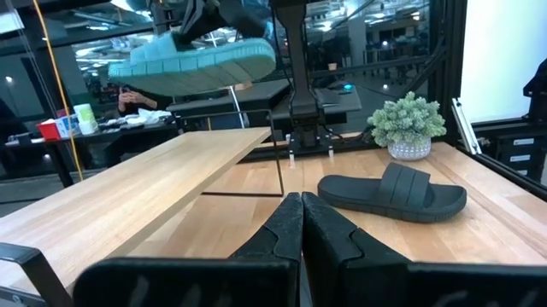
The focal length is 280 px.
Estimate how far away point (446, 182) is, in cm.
52.3
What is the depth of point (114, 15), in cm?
324.1
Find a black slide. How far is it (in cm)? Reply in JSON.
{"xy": [399, 196], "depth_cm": 42.3}
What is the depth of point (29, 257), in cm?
16.1
